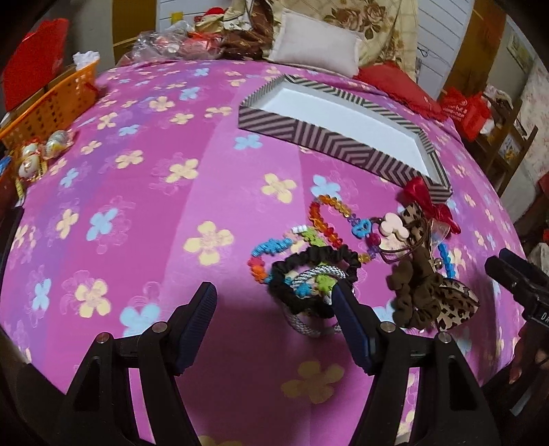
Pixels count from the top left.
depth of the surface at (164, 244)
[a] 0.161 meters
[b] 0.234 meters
a

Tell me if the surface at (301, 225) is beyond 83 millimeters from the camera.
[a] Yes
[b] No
a

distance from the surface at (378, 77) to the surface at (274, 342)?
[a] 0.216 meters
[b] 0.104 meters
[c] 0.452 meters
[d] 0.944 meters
d

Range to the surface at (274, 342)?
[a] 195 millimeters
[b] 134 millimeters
b

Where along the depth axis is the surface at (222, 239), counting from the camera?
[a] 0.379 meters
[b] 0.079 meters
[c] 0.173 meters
c

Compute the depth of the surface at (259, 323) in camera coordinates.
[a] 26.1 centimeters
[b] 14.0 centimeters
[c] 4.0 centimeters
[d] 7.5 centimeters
b

